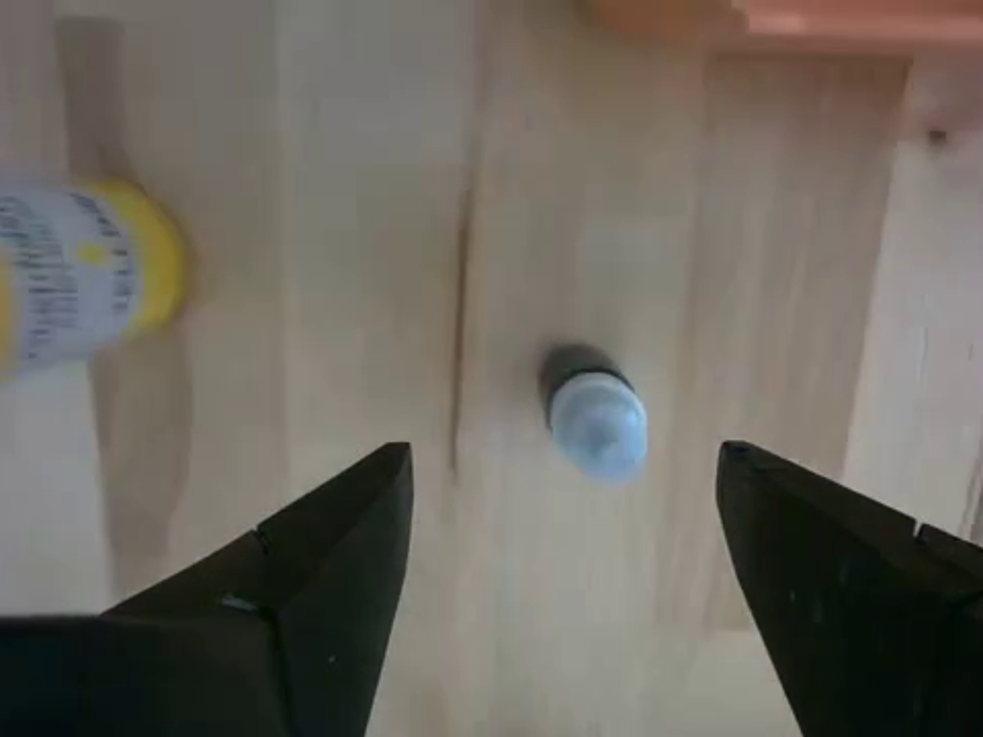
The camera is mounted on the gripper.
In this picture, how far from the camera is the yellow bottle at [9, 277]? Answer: 91 millimeters
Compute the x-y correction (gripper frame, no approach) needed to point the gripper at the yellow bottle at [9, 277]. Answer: left 80 millimeters, up 35 millimeters
